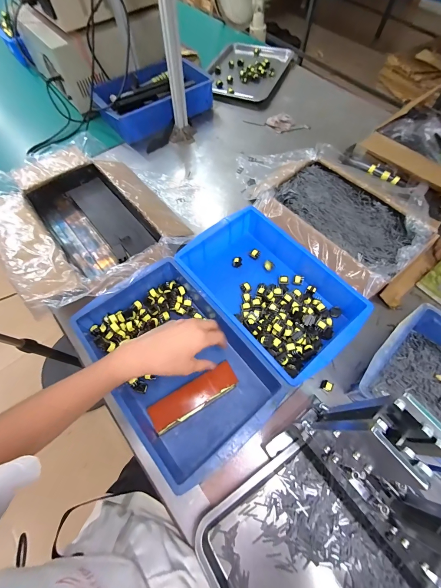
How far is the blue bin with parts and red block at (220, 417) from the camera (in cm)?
51.9
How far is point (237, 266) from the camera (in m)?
0.540
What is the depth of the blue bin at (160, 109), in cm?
90.4
